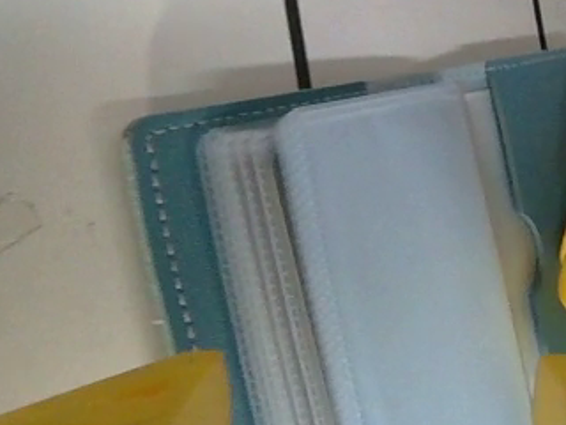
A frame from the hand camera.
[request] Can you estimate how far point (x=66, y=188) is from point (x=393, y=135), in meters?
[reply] Approx. 0.063 m.
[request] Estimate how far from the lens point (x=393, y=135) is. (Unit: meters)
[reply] Approx. 0.142 m.
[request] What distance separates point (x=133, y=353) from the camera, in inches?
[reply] Approx. 4.9 in.
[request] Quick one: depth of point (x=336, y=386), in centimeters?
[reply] Approx. 13.4 cm.
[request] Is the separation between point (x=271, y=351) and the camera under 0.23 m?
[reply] Yes.
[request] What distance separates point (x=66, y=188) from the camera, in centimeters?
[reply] Approx. 11.8 cm.
